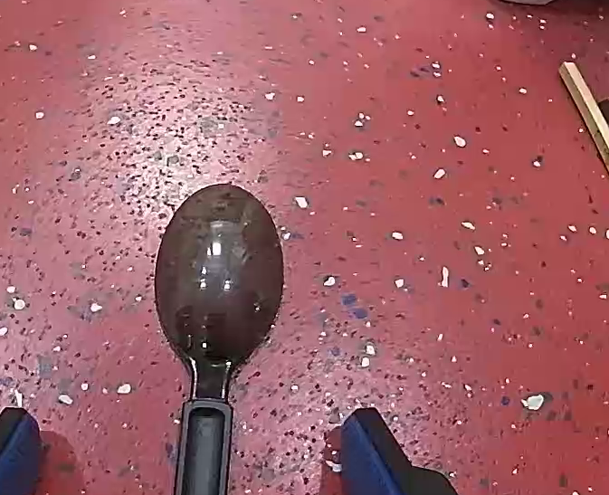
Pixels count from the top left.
Question: If you measured from the camera, would the surface at (556, 111) or the dark spoon at (216, 277) be closer?
Answer: The dark spoon at (216, 277).

Question: What distance separates the surface at (579, 355) from the camera?
Answer: ~14.5 cm.

Question: Quick one: depth of the red table at (91, 14)?
Answer: ~18.5 cm.

Question: How far is the dark spoon at (216, 277) located from the surface at (301, 10)?
Answer: ~11.9 cm.

Question: Let me check the distance from the red table at (91, 14) to the surface at (328, 169).
Answer: ~10.8 cm.

Question: Need depth of the surface at (301, 10) from the camera.
Answer: ~20.0 cm.

